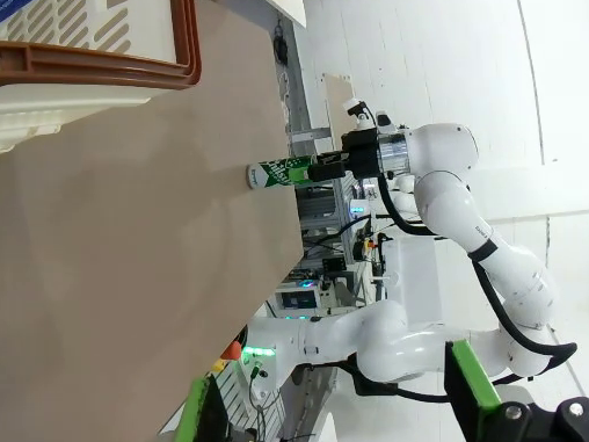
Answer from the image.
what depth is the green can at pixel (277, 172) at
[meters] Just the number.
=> 0.792
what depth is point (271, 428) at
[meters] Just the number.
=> 1.086
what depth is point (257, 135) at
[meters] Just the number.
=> 0.860
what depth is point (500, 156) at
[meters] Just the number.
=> 4.035
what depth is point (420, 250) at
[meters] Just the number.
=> 2.660
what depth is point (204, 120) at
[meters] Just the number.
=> 0.648
